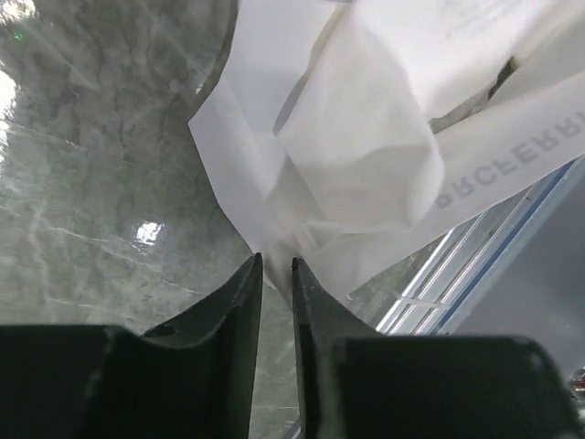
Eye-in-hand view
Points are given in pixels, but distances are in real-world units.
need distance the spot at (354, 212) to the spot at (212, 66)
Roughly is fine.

about 8 centimeters

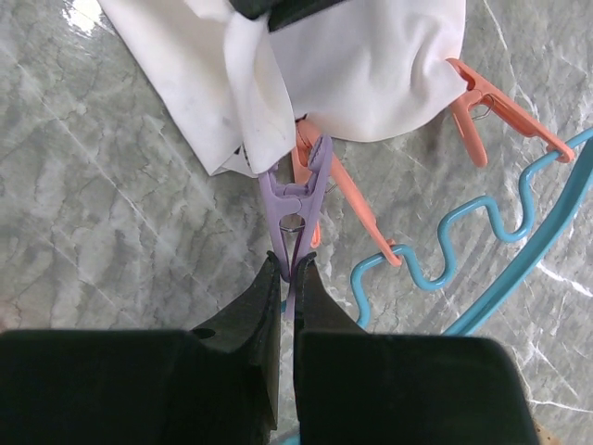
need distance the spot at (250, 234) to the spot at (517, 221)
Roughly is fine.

about 18 centimeters

